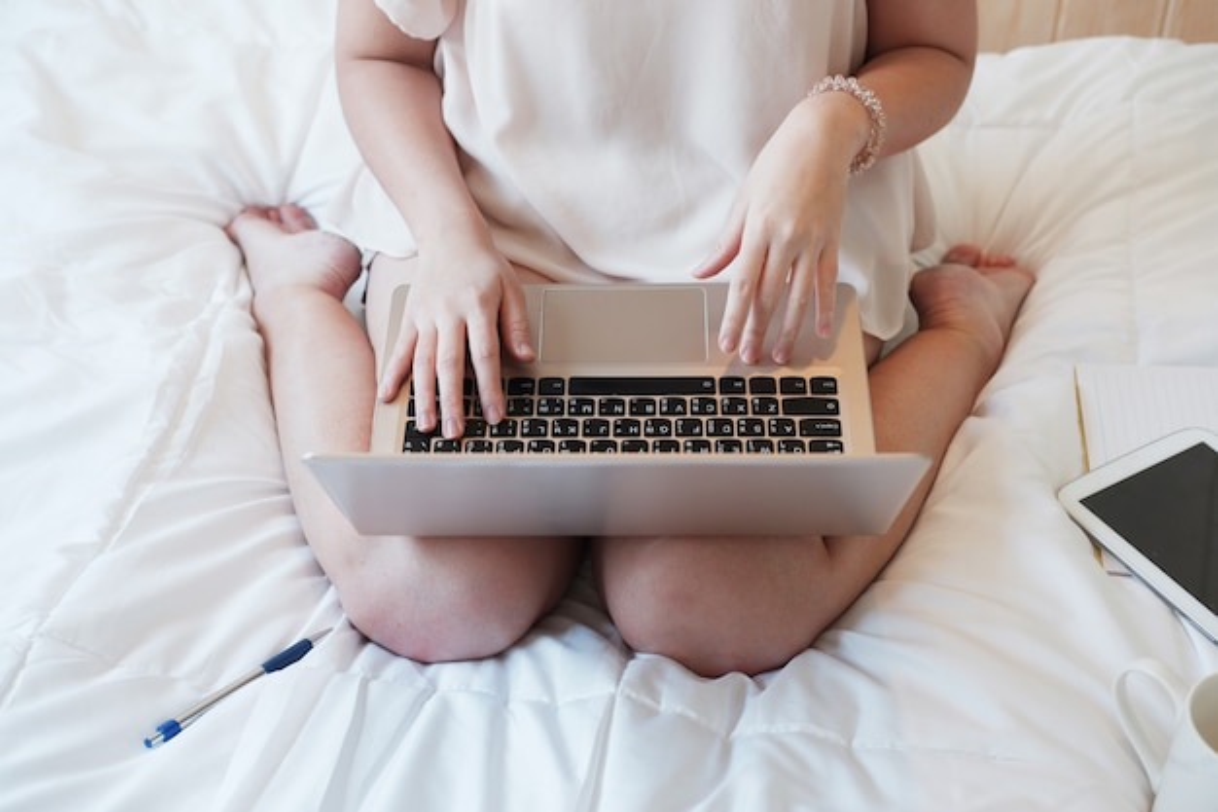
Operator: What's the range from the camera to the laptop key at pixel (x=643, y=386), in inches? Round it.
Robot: 41 in.
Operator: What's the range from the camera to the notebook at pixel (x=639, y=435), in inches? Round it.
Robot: 40 in.
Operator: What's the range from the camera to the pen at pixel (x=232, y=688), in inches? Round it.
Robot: 40 in.
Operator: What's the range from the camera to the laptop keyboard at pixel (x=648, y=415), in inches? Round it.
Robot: 41 in.
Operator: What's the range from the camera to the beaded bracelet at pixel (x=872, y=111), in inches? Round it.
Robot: 44 in.
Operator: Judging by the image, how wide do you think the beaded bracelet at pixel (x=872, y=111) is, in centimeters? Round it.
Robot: 6 cm.
